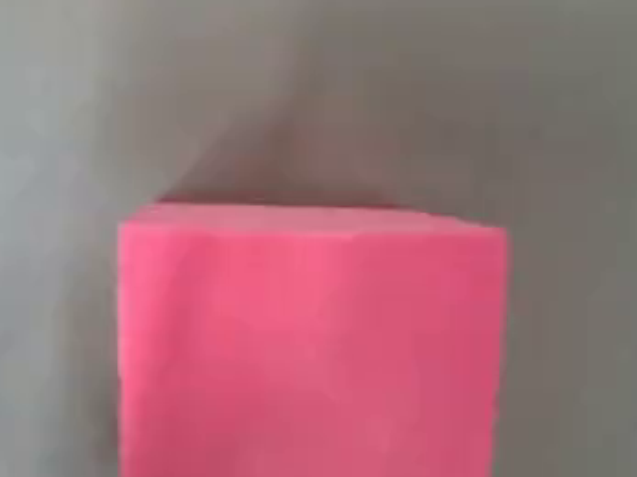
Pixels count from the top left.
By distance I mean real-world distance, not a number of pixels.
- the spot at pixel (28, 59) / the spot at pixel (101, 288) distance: 5.2 cm
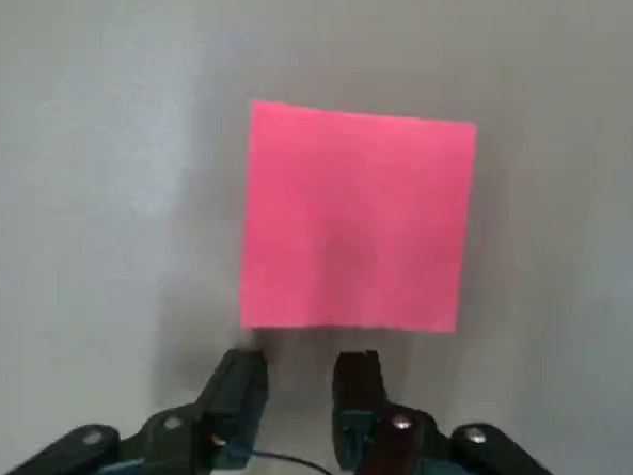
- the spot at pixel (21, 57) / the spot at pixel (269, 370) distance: 14.7 cm
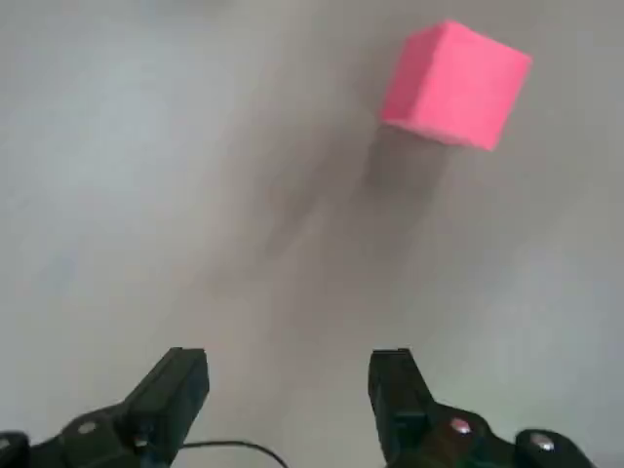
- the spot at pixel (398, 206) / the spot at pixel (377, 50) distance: 11.8 cm
